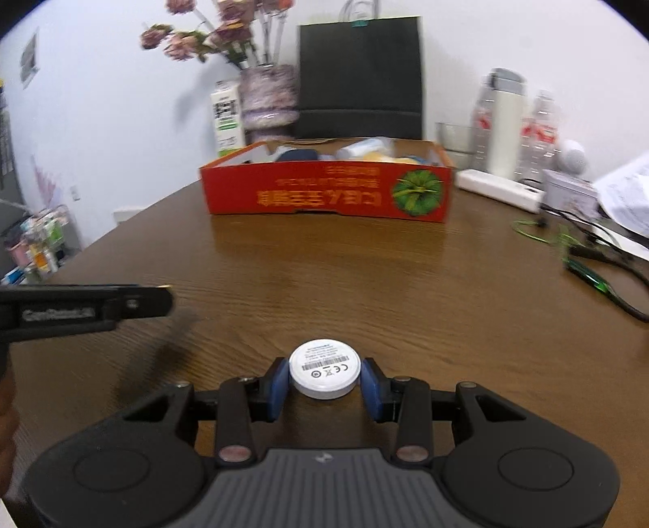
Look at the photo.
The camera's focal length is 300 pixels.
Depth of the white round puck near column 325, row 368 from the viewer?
14.6 centimeters
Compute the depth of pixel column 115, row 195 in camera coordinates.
107.5 centimeters
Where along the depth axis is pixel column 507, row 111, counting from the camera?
41.2 centimeters
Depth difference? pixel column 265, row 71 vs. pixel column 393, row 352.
35.9 centimeters
